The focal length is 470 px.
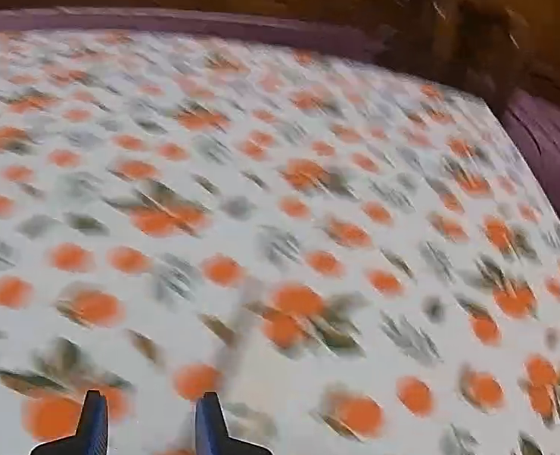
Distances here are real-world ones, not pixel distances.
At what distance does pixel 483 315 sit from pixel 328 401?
0.13 meters

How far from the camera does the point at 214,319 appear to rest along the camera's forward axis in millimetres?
230

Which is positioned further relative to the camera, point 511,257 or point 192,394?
point 511,257

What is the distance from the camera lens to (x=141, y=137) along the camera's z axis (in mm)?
356

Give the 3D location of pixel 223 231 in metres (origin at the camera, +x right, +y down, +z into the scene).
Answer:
(-0.034, 0.002, 0.284)

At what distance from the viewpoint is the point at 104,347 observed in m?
0.20

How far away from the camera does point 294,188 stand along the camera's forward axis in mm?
334

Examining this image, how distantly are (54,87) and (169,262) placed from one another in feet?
0.92

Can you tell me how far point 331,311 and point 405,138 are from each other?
251 mm

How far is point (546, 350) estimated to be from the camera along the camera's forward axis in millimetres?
263

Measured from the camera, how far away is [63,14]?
104.1 cm

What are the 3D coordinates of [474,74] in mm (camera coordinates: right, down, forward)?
(371, -282, 776)

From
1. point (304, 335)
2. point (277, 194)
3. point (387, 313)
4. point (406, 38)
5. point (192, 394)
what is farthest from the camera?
point (406, 38)

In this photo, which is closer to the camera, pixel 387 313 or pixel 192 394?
pixel 192 394

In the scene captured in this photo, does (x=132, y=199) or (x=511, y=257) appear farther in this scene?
(x=511, y=257)

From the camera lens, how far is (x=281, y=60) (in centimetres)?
55.2

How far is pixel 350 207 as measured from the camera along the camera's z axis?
0.33m

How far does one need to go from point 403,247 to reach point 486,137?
0.913ft

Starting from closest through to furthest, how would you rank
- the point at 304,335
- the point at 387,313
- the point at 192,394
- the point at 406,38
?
the point at 192,394 < the point at 304,335 < the point at 387,313 < the point at 406,38

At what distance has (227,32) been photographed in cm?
98.8

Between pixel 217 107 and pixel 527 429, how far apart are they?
1.157 ft

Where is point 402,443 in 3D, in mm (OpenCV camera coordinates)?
(62, 96, 197)

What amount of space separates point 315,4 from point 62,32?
28.55 inches
